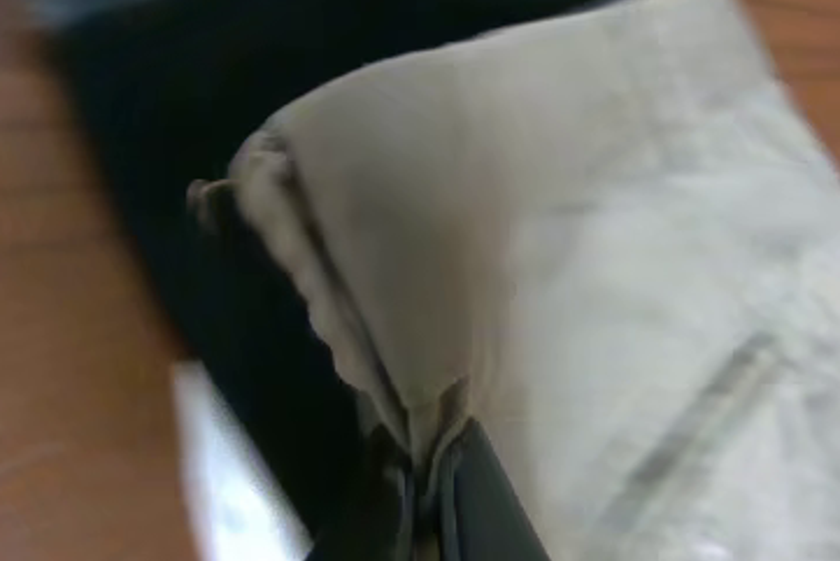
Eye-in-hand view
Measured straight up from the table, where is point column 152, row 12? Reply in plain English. Relative to the table, the height of point column 152, row 12 is 0 centimeters.
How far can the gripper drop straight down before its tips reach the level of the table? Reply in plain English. The fingertips are 13 centimeters off the table.
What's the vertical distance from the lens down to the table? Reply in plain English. The camera is 22 centimeters above the table.
